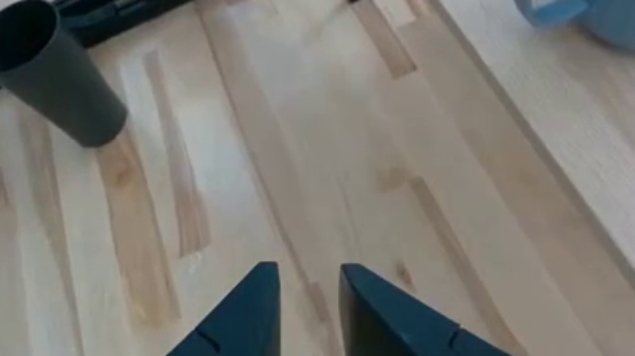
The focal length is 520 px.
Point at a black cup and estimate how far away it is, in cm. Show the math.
Location: (61, 72)
Endpoints: (30, 107), (77, 40)
Size in the image = √((77 − 30)² + (107 − 40)²) = 82 px
Physical size ≈ 7.0 cm
Distance from the camera = focal length × physical size / size in the image = 520 × 7.0 / 82 = 44.4 cm
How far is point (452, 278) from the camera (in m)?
0.381
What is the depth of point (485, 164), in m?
0.412
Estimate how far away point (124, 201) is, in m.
0.479
